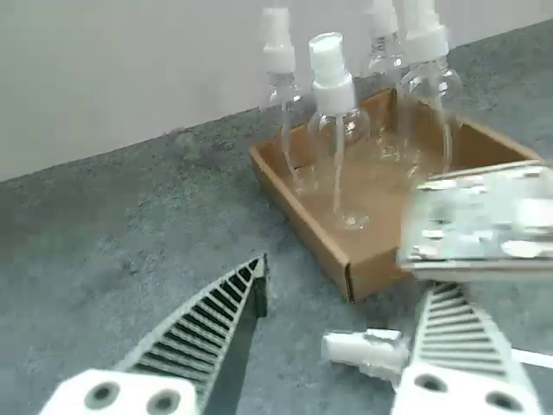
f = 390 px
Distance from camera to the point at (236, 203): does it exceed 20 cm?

Yep.

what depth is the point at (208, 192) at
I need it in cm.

34.0 cm.

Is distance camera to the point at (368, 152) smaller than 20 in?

Yep.

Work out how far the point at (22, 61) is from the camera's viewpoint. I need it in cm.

38.4 cm.

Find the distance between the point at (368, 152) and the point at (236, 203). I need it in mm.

122 mm.

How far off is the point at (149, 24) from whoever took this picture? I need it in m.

0.382 m.

